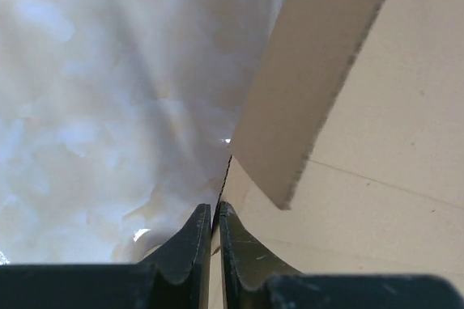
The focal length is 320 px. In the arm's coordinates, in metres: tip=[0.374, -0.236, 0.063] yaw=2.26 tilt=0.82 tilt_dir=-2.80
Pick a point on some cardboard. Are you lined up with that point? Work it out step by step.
Cardboard: pixel (328, 13)
Going straight down, the gripper lands at: (190, 195)
Gap right in the image ≈ 0.031 m
Gap up in the image ≈ 0.080 m
Image right, in the arm's axes = (cos(yaw), sin(yaw)) = (cos(2.26), sin(2.26)) = (-0.636, 0.772)
Image up, in the arm's axes = (-sin(yaw), cos(yaw)) = (-0.772, -0.636)
Move = gap right × image right + gap up × image up = 0.031 × (-0.636, 0.772) + 0.080 × (-0.772, -0.636) = (-0.081, -0.027) m
Goal = tip + move = (0.374, -0.236) + (-0.081, -0.027) = (0.293, -0.263) m
Length of the move = √((-0.081)² + (-0.027)²) = 0.085 m
Lined up (within 0.02 m)? 0.085 ≥ 0.02, so no
